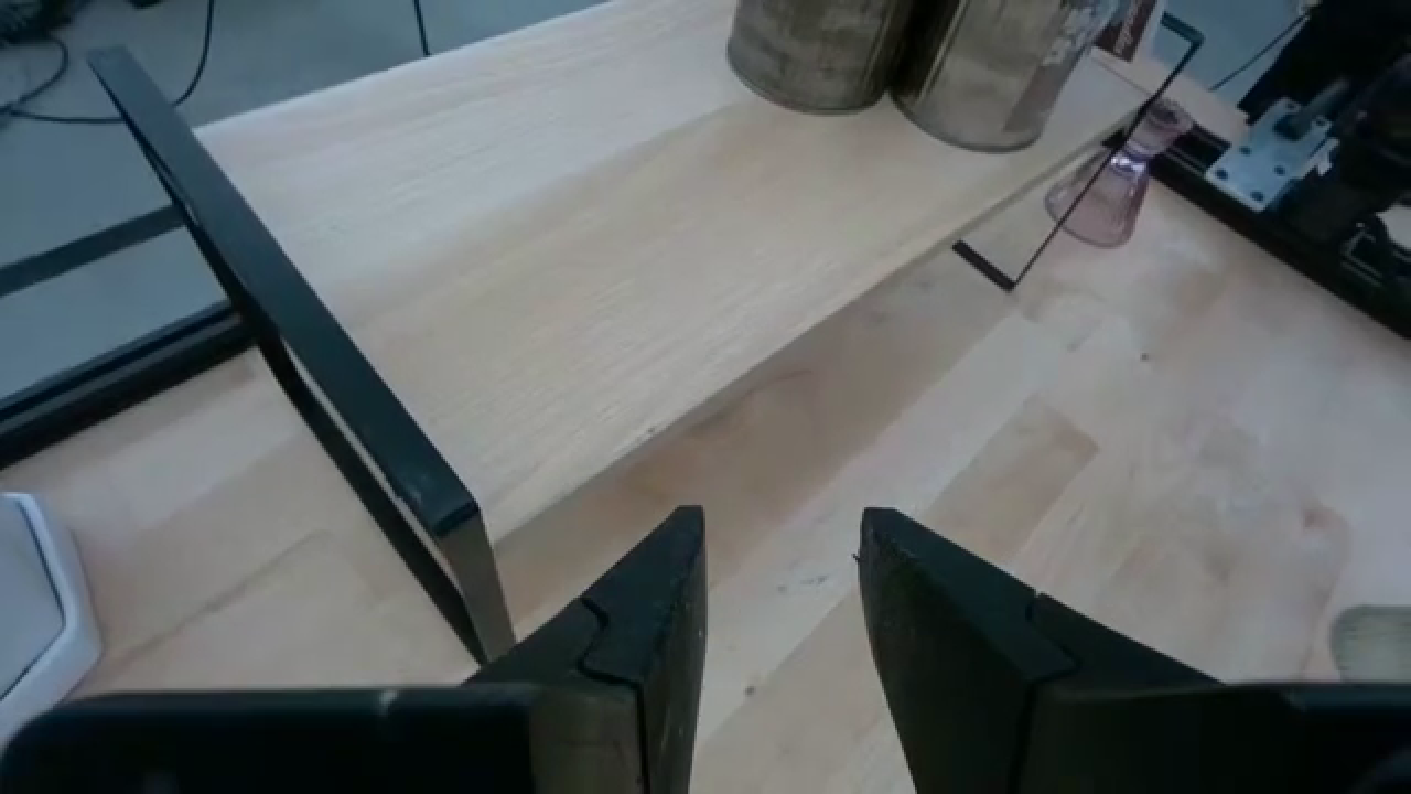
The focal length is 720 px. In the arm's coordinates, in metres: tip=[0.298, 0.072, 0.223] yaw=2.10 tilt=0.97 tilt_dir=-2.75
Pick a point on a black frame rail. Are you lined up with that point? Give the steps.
Black frame rail: pixel (393, 470)
Spot straight below the gripper: (624, 760)
Error right in the image ≈ -0.073 m
Error up in the image ≈ 0.032 m
Image right, in the arm's axes = (cos(yaw), sin(yaw)) = (cos(2.10), sin(2.10)) = (-0.505, 0.863)
Image up, in the arm's axes = (-sin(yaw), cos(yaw)) = (-0.863, -0.505)
Move = error right × image right + error up × image up = -0.073 × (-0.505, 0.863) + 0.032 × (-0.863, -0.505) = (0.009, -0.079) m
New position = tip + move = (0.298, 0.072) + (0.009, -0.079) = (0.307, -0.007) m
Distance to move = √(0.009² + (-0.079)²) = 0.080 m
Lined up (within 0.02 m)? 0.080 ≥ 0.02, so no
